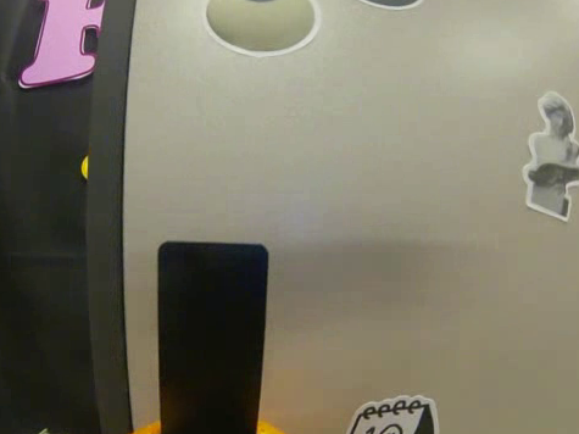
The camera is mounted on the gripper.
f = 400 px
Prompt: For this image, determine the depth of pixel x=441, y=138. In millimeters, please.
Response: 148

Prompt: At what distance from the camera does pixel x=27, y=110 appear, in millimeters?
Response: 585

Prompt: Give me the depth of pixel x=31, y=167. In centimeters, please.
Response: 57.1

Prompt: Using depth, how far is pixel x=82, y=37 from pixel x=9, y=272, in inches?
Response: 19.9

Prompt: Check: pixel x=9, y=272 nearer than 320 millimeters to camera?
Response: No.

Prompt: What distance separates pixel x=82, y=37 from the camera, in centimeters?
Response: 59.4

